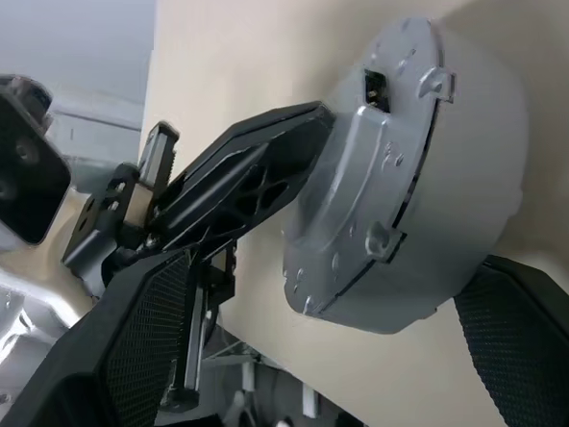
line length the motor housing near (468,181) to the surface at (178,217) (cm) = 9
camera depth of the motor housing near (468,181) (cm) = 8
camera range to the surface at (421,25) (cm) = 9
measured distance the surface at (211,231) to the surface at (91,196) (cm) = 6
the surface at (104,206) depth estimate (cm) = 13
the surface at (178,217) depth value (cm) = 12
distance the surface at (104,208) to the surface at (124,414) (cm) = 9
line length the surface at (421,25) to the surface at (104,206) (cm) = 11
